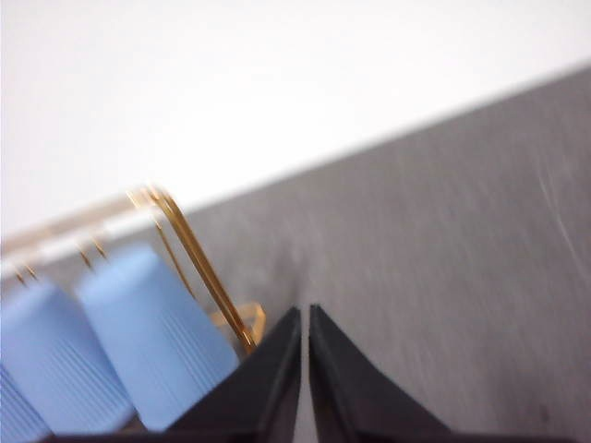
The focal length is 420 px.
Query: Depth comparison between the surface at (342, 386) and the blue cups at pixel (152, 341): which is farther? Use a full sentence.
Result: Out of the surface at (342, 386) and the blue cups at pixel (152, 341), the one further from the camera is the blue cups at pixel (152, 341).
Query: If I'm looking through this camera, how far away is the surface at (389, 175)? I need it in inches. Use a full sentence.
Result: The range from the camera to the surface at (389, 175) is 23.6 inches.
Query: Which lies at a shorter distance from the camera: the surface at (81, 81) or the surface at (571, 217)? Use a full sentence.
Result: Measured from the camera, the closer of the surface at (81, 81) and the surface at (571, 217) is the surface at (571, 217).
